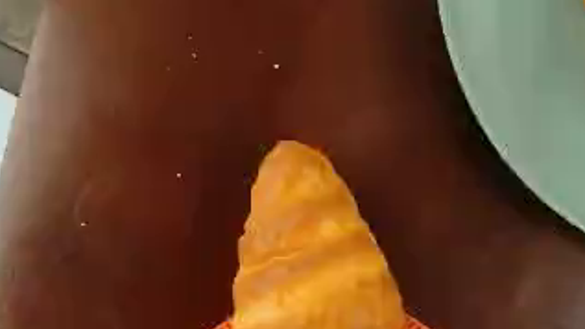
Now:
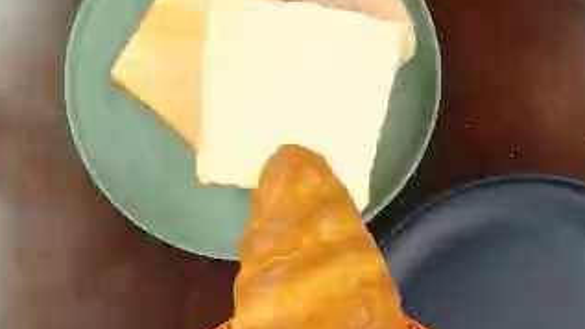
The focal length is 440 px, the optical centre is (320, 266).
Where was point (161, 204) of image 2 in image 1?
[531, 125]
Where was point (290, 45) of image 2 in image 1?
out of view
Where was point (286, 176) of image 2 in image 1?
moved
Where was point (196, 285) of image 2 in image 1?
[532, 269]
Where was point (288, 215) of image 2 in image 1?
moved
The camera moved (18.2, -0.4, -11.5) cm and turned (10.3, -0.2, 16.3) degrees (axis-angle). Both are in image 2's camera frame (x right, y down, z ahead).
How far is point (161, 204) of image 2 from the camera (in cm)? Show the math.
In image 1: (531, 125)
Lens distortion: small
Corrected for the turn = (531, 125) rotated by (-10.3, 0.2, -16.3) degrees = (487, 157)
Disparity in x = 487 - 161 = 326 px
Pixels from centre = 487 - 320 = 167 px
Depth = (focal length · move right - pixels from centre · move ahead) / disparity = (440 · 18.2 - 167 · (-11.5)) / 326 = (8008 - (-1920.5)) / 326 = 9928.5 / 326 = 30.5 cm
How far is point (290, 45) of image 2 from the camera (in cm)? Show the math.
In image 1: out of view, so can't triangulate
Depth by eye ≈ 24.7 cm
